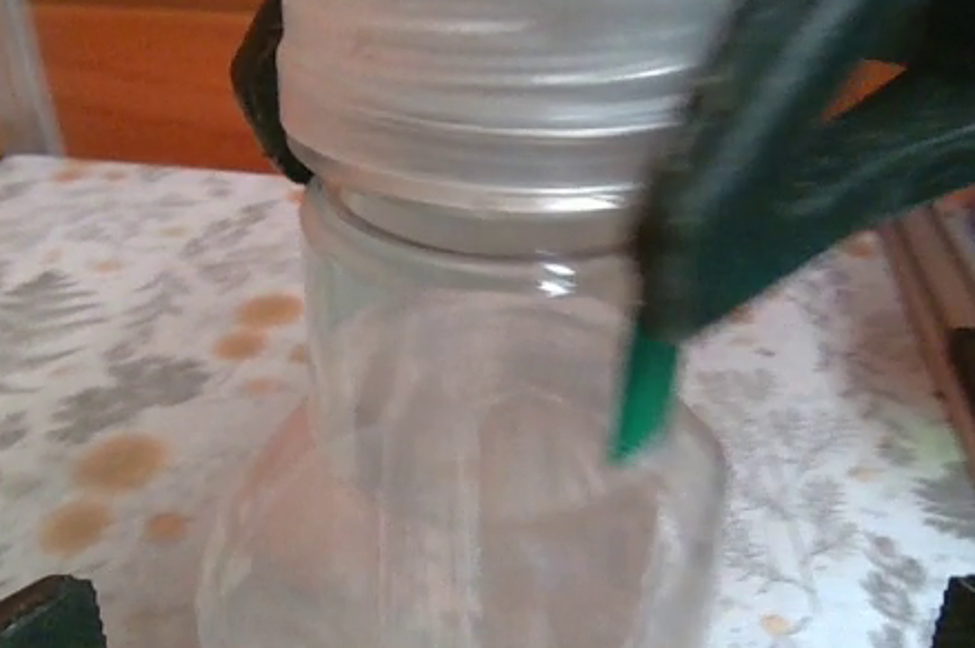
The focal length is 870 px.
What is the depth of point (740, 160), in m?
0.061
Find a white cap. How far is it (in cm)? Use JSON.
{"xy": [496, 47], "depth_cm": 5.9}
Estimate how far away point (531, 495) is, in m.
0.079
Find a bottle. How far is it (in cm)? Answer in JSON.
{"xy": [451, 606], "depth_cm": 8.0}
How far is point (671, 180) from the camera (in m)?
0.062
